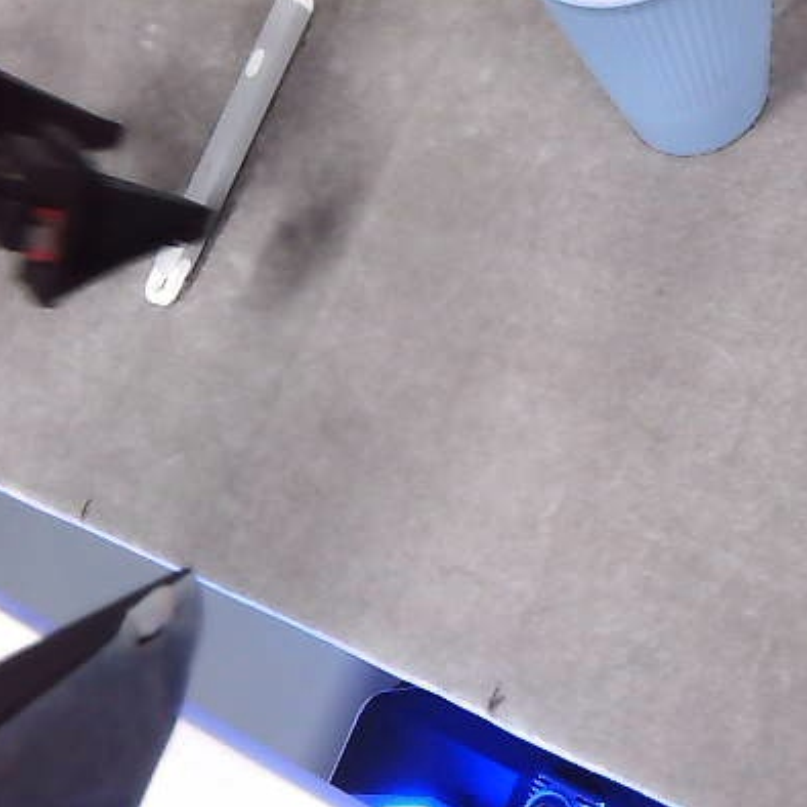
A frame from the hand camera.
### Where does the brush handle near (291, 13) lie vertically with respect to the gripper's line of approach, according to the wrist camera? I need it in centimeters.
up by 9.1

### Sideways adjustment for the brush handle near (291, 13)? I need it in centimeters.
left by 11.4

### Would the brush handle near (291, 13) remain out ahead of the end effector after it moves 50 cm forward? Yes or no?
No

